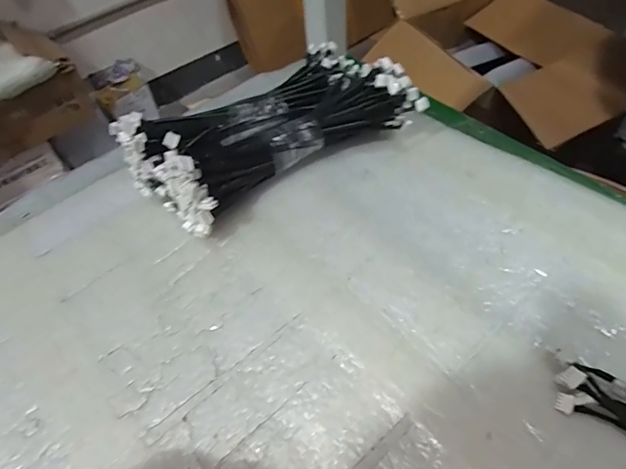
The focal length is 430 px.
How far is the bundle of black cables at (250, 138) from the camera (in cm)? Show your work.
Endpoints: (144, 196), (389, 58)
Physical size ~ 28.9 cm
Size in the image = sqrt((389 - 144)**2 + (196 - 58)**2) = 281 px
Distance from the camera = focal length * physical size / size in the image = 430 * 28.9 / 281 = 44.2 cm
